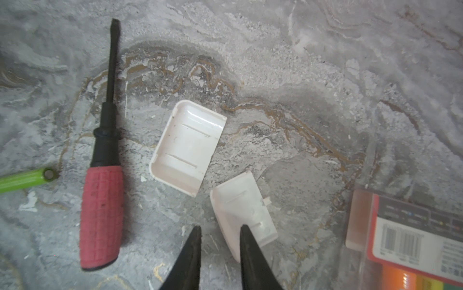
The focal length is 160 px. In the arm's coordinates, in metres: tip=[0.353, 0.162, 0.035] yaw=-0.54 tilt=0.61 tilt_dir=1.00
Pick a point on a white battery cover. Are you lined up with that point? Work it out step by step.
White battery cover: at (246, 213)
Going straight down, the gripper lands at: (217, 221)
Gap right in the image ≈ 0.021 m
Gap up in the image ≈ 0.004 m
Image right, in the arm's axes = (cos(yaw), sin(yaw)) = (cos(-0.54), sin(-0.54)) = (0.858, -0.514)
Image up, in the arm's axes = (-sin(yaw), cos(yaw)) = (0.514, 0.858)
Move = gap right * image right + gap up * image up = 0.021 * (0.858, -0.514) + 0.004 * (0.514, 0.858) = (0.020, -0.007) m
New position = tip + move = (0.353, 0.162) + (0.020, -0.007) = (0.373, 0.155) m
Distance to move = sqrt(0.020^2 + (-0.007)^2) = 0.021 m
Lined up (within 0.02 m)? 0.021 >= 0.02, so no
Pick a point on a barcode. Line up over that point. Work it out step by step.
Barcode: at (406, 239)
Going straight down, the gripper lands at: (217, 221)
Gap right in the image ≈ 0.121 m
Gap up in the image ≈ -0.008 m
Image right, in the arm's axes = (cos(yaw), sin(yaw)) = (cos(-0.54), sin(-0.54)) = (0.858, -0.514)
Image up, in the arm's axes = (-sin(yaw), cos(yaw)) = (0.514, 0.858)
Move = gap right * image right + gap up * image up = 0.121 * (0.858, -0.514) + (-0.008) * (0.514, 0.858) = (0.100, -0.069) m
New position = tip + move = (0.353, 0.162) + (0.100, -0.069) = (0.453, 0.093) m
Distance to move = sqrt(0.100^2 + (-0.069)^2) = 0.121 m
Already lined up (within 0.02 m)? 0.121 >= 0.02, so no
